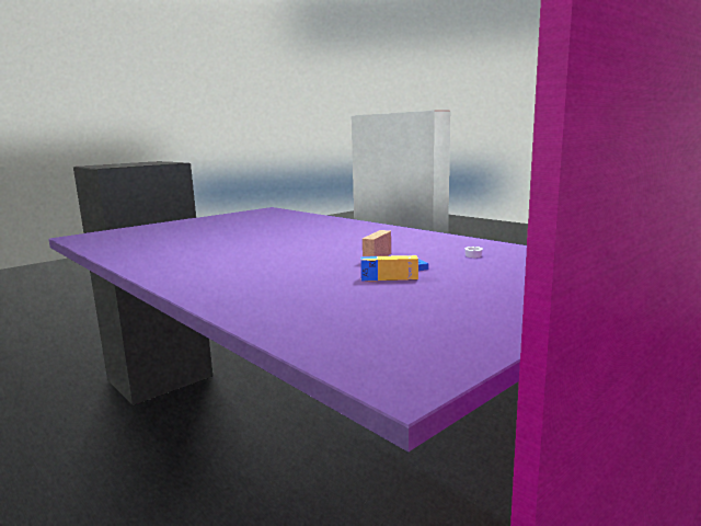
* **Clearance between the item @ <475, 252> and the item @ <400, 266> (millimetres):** 189
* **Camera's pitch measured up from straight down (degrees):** 76
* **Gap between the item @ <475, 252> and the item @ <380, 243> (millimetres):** 164
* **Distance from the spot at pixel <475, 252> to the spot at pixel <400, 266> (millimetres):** 237
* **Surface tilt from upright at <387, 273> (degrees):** 0
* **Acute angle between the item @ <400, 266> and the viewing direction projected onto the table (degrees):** 89
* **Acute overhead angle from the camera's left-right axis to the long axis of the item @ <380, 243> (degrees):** 64
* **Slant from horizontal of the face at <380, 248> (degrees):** 90
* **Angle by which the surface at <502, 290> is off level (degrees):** 0
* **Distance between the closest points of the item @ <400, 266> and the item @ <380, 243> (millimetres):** 100
